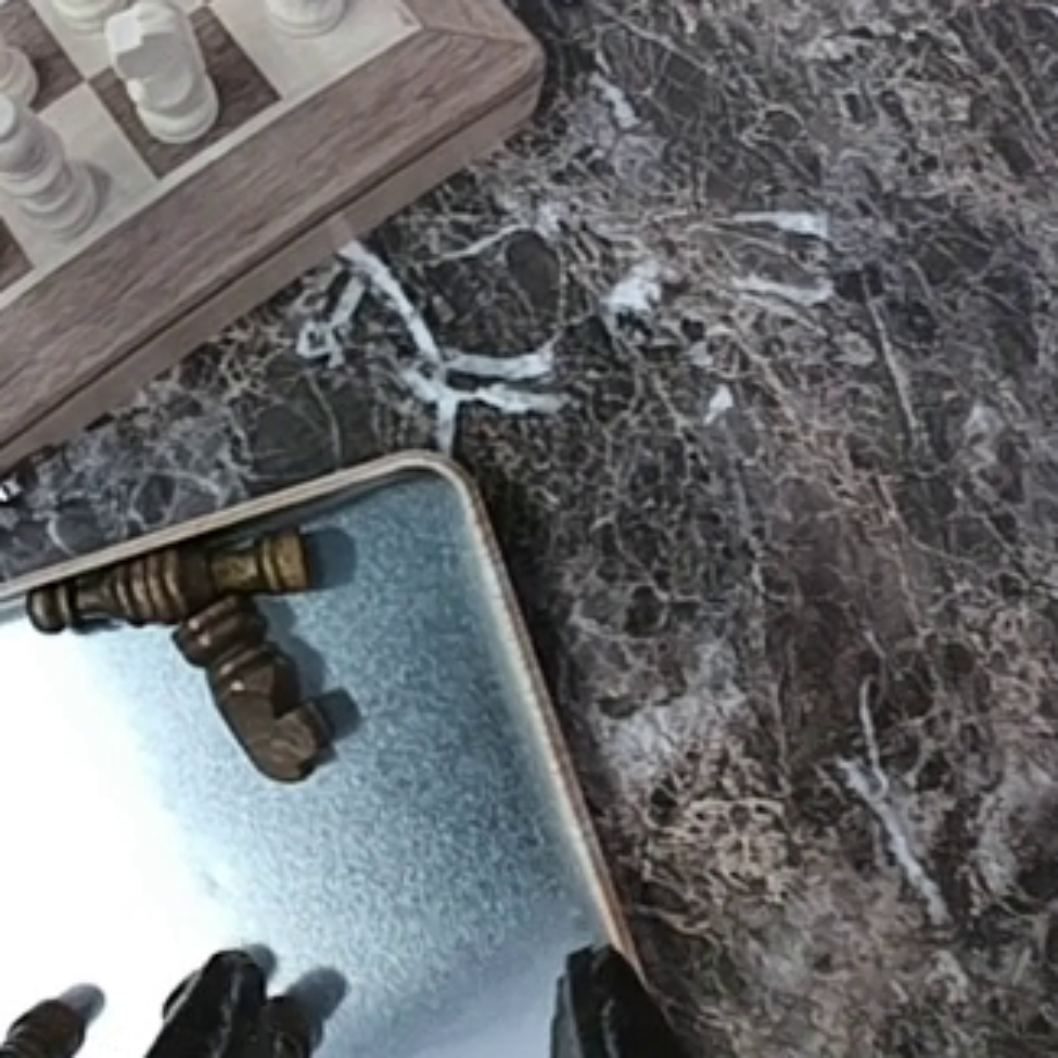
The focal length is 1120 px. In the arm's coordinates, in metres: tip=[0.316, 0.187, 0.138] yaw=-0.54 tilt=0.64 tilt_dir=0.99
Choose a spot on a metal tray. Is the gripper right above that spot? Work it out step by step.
Metal tray: at (17, 815)
Where the gripper would land: (396, 812)
Error right in the image ≈ -0.080 m
Error up in the image ≈ -0.004 m
Image right, in the arm's axes = (cos(yaw), sin(yaw)) = (cos(-0.54), sin(-0.54)) = (0.858, -0.514)
Image up, in the arm's axes = (-sin(yaw), cos(yaw)) = (0.514, 0.858)
Move = error right × image right + error up × image up = -0.080 × (0.858, -0.514) + (-0.004) × (0.514, 0.858) = (-0.071, 0.038) m
Target = tip + move = (0.316, 0.187) + (-0.071, 0.038) = (0.245, 0.225) m
Distance to move = √((-0.071)² + 0.038²) = 0.081 m
Lined up (within 0.02 m)? 0.081 ≥ 0.02, so no
